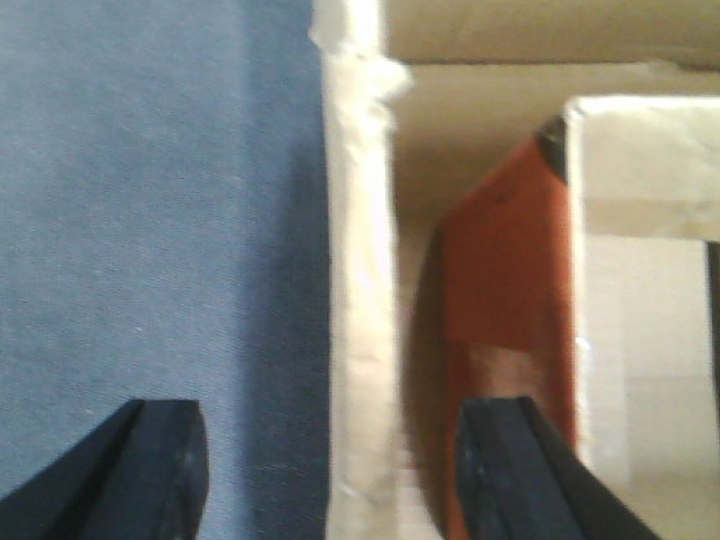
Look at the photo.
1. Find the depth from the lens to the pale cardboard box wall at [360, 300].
11.2 centimetres
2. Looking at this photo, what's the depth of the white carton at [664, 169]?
17.7 centimetres
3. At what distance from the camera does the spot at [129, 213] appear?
30.7 centimetres
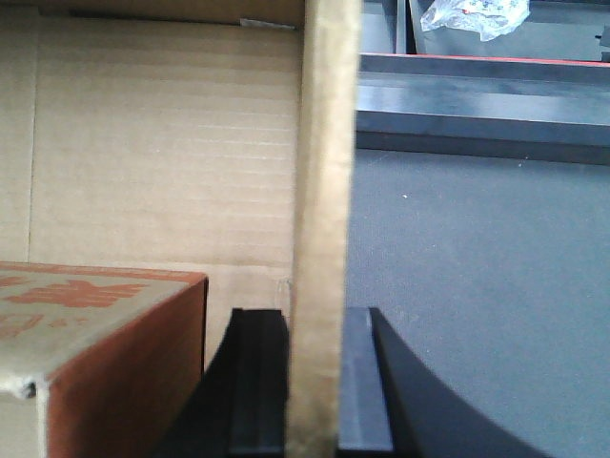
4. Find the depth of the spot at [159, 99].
25.9 centimetres
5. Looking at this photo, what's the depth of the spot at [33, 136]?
26.0 centimetres
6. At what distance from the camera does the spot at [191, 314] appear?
21.1 centimetres
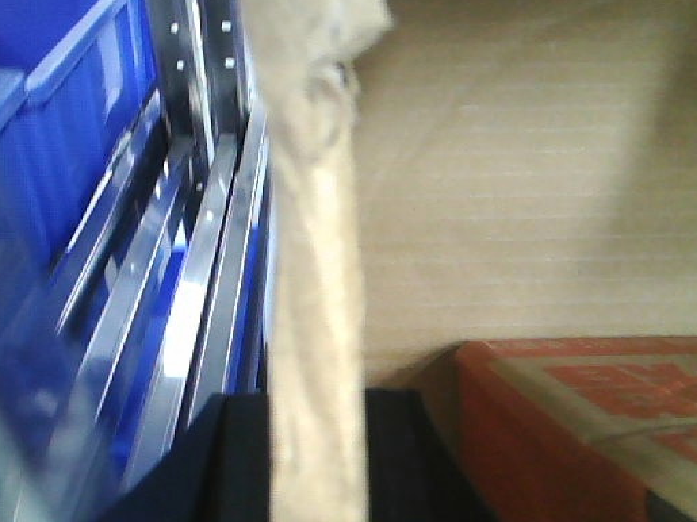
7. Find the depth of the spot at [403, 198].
26.5 centimetres
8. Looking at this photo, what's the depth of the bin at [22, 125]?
55.7 centimetres
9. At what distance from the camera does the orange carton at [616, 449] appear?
17.0 centimetres
